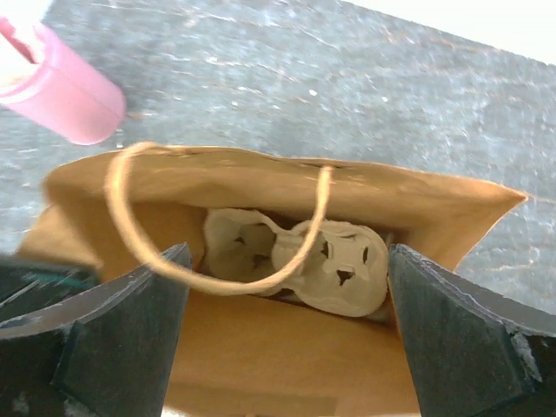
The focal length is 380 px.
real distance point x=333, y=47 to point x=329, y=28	3.1 centimetres
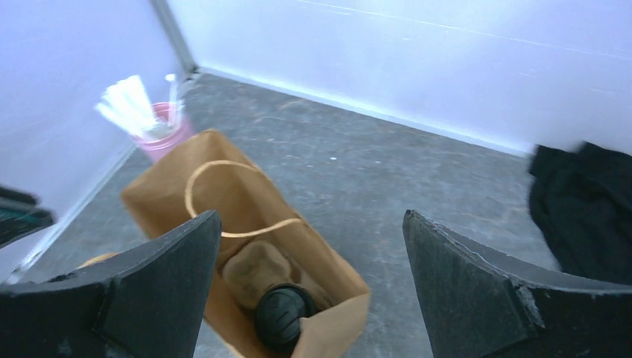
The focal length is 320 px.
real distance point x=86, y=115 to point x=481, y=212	87.9 centimetres
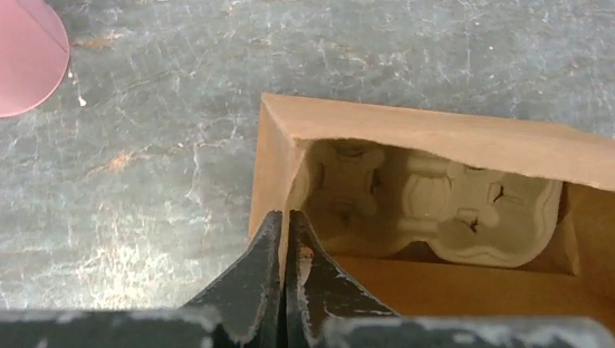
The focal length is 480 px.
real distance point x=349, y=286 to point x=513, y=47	43.3 centimetres
